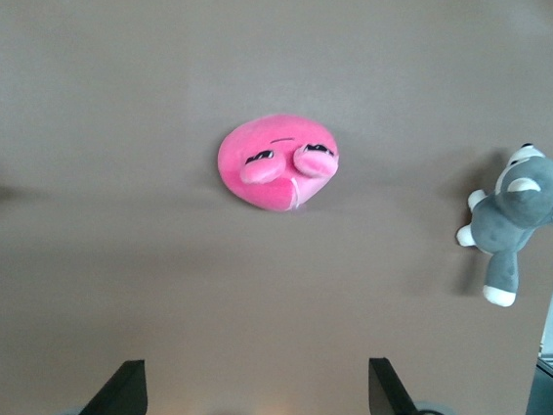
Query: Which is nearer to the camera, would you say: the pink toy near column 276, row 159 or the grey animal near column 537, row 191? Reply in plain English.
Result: Between the pink toy near column 276, row 159 and the grey animal near column 537, row 191, the one that comes first in depth is the pink toy.
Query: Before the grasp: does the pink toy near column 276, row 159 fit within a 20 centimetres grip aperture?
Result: yep
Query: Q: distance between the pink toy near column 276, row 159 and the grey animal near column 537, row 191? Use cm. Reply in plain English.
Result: The Euclidean distance from the pink toy near column 276, row 159 to the grey animal near column 537, row 191 measures 41.6 centimetres.
